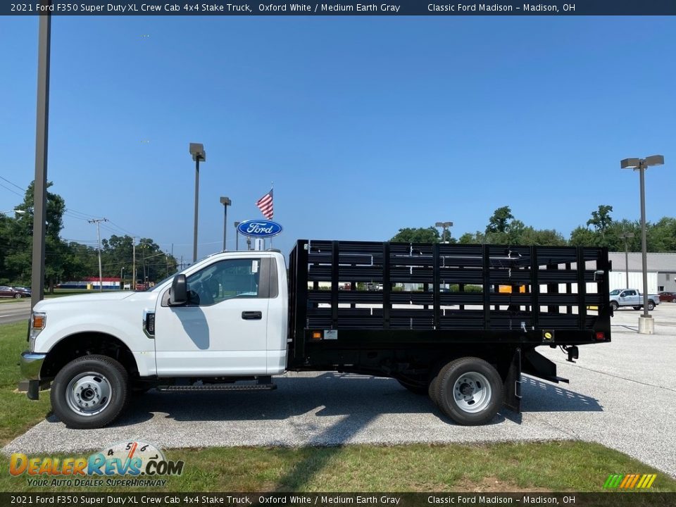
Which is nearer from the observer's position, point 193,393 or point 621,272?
point 193,393

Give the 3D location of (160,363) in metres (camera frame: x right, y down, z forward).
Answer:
(-2.14, 1.33, 5.62)

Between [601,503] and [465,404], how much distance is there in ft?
7.49

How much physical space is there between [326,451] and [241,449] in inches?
35.3

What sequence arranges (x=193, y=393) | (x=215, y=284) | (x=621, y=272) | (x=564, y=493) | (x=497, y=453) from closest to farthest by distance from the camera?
(x=564, y=493) → (x=497, y=453) → (x=215, y=284) → (x=193, y=393) → (x=621, y=272)

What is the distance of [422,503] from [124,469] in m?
2.73

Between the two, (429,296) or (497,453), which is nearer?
(497,453)

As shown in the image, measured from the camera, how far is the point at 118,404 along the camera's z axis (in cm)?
550

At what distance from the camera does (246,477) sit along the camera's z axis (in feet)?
13.7

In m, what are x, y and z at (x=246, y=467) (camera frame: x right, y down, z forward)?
(-0.86, 2.02, 4.39)

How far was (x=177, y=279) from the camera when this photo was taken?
210 inches

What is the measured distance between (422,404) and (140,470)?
4055 mm

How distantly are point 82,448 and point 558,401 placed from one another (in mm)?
6566

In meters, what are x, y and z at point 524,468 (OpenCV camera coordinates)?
(1.79, 2.06, 4.46)

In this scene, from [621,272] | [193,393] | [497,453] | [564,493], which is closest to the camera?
[564,493]

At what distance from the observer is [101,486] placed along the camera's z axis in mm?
4004

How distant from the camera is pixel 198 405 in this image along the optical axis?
668 cm

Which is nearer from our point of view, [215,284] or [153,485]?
[153,485]

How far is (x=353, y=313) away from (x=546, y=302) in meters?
2.53

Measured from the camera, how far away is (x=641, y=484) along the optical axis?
165 inches

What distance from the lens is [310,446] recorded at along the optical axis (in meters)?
5.00

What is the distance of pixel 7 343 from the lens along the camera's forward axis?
1175 centimetres

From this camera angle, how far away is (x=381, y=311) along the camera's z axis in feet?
19.2
